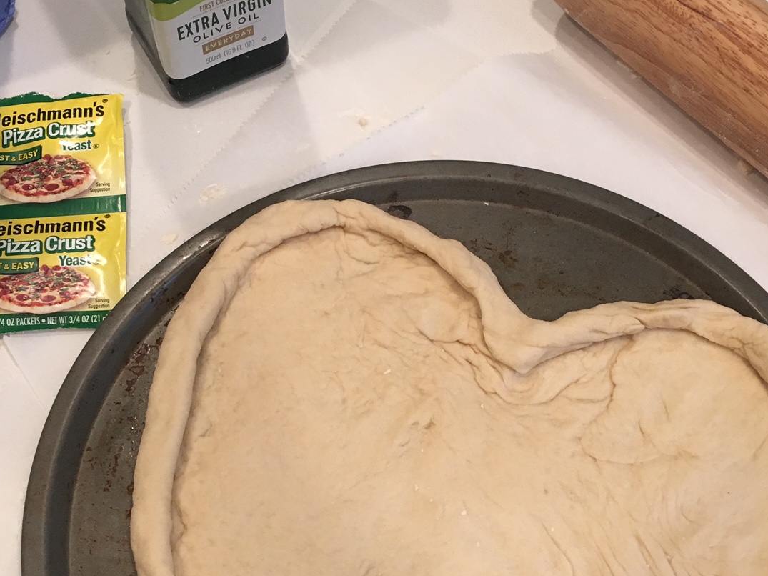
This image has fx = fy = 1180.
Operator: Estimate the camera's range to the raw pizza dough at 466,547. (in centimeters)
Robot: Somewhere near 46.8 cm.
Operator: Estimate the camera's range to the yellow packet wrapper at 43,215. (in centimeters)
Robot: Somewhere near 54.2 cm.
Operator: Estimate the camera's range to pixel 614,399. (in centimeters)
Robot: Somewhere near 48.3 cm.
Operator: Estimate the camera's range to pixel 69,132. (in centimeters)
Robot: Somewhere near 56.0 cm.
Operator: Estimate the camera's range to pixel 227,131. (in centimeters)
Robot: Somewhere near 57.4 cm.
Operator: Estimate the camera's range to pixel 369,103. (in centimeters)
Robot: Somewhere near 58.0 cm.
